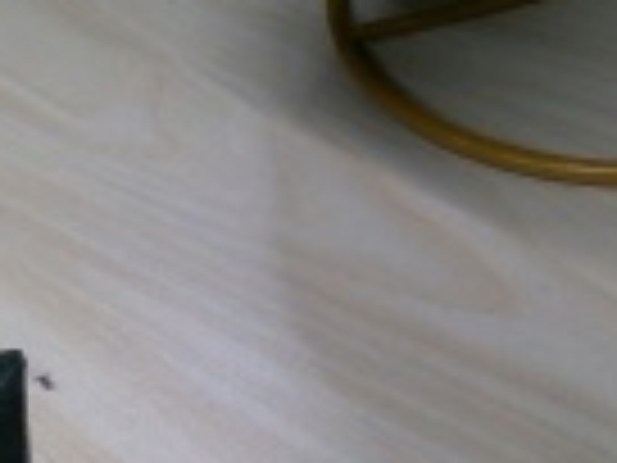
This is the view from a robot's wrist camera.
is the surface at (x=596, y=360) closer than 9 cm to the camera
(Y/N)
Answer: N.
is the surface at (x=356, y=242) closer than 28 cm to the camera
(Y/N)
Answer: Y.
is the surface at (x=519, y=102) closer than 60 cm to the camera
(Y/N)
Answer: Y.
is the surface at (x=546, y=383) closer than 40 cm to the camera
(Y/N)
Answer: Y.
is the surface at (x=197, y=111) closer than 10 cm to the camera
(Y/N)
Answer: N.
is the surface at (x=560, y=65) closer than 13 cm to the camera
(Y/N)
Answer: N.
